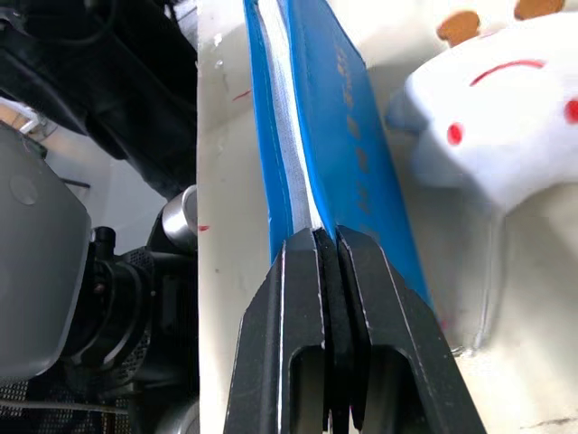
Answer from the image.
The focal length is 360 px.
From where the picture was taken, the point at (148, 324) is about 28.9 cm away.
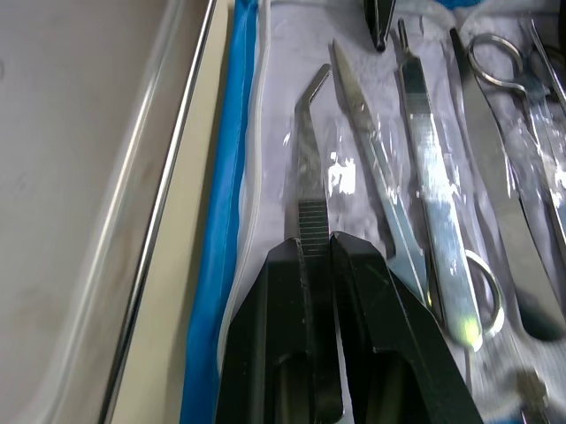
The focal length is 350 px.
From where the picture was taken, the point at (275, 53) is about 14.4 cm away.
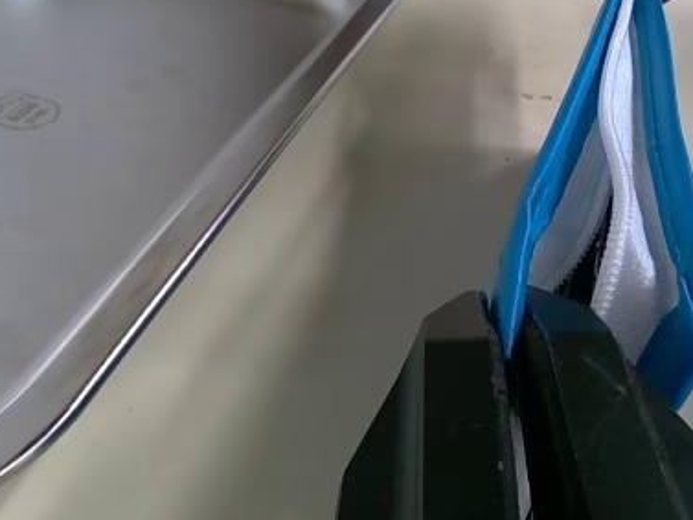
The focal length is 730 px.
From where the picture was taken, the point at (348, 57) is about 24.9 cm away.
